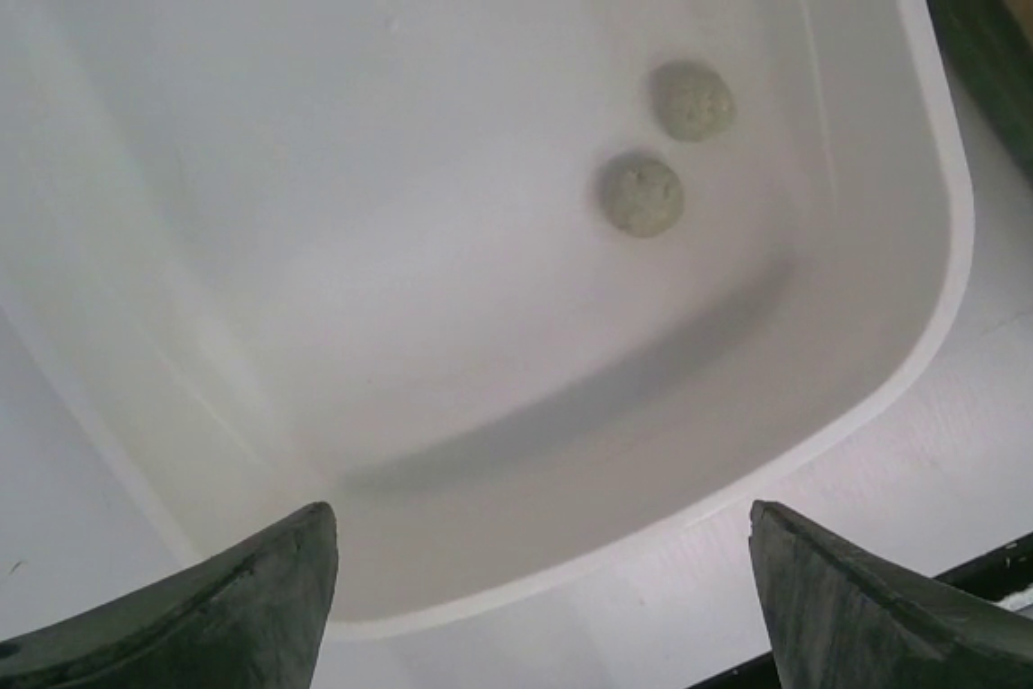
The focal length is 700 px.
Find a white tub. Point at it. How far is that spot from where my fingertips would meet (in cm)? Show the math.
Where the fingertips would meet: pixel (542, 520), depth ≈ 14.9 cm
White tub: pixel (297, 243), depth ≈ 32.8 cm
Ahead = object depth - fingertip depth = 32.8 - 14.9 = 17.9 cm
Right of the fingertips ≈ -11.8 cm
Down from the fingertips ≈ -10.8 cm
Total distance = sqrt(ahead^2 + right^2 + down^2) = sqrt(17.9^2 + (-11.8)^2 + (-10.8)^2) = 24.0 cm
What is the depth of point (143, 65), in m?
0.311
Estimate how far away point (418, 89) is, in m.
0.315
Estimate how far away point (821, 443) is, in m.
0.261
